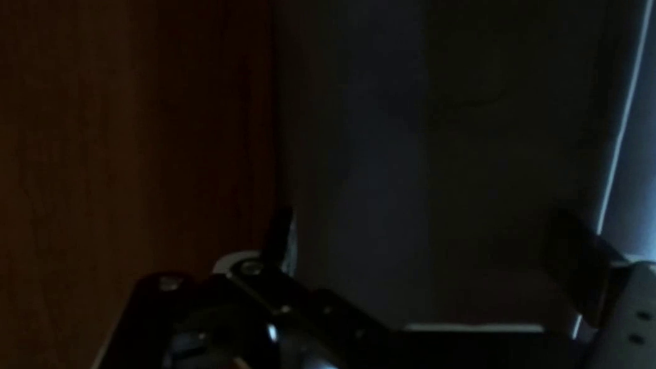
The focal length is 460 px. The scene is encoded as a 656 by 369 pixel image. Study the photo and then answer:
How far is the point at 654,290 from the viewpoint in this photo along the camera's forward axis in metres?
0.106

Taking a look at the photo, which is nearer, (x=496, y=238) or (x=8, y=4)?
(x=496, y=238)

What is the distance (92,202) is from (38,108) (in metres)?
0.104

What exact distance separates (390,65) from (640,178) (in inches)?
3.61

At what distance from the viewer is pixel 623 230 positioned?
159mm

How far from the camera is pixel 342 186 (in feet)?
0.595

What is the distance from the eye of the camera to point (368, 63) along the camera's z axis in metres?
0.159

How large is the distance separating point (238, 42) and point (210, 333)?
37.2 centimetres

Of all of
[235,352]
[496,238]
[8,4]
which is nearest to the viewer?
[235,352]

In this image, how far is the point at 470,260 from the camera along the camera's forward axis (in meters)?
0.179

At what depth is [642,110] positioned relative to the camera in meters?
0.145

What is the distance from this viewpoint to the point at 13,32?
0.391 m

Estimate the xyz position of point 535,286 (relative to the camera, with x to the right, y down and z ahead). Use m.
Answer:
(0.078, 0.039, 0.174)

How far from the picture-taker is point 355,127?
17.0cm

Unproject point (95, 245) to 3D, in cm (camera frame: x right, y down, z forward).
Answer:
(-24.9, 6.5, 49.5)

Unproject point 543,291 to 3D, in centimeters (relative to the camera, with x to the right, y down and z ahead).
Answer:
(8.1, 4.1, 17.4)

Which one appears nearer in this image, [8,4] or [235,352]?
[235,352]

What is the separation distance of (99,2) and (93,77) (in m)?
0.066

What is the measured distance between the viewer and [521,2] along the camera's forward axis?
13.9cm

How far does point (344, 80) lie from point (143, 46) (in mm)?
319

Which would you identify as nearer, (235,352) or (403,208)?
(235,352)

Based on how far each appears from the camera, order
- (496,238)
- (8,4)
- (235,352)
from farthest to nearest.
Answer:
(8,4) > (496,238) > (235,352)

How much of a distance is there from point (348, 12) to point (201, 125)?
1.117 ft
